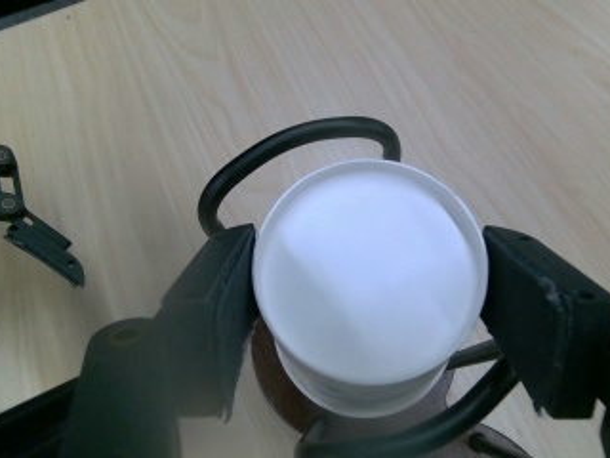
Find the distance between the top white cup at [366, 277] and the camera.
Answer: 8.1 centimetres
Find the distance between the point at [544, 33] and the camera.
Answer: 28.8 centimetres
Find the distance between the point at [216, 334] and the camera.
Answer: 7.1 centimetres
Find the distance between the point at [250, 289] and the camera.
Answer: 9.2 centimetres
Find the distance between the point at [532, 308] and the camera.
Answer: 7.3 centimetres
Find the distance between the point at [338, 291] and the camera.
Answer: 8.1 centimetres
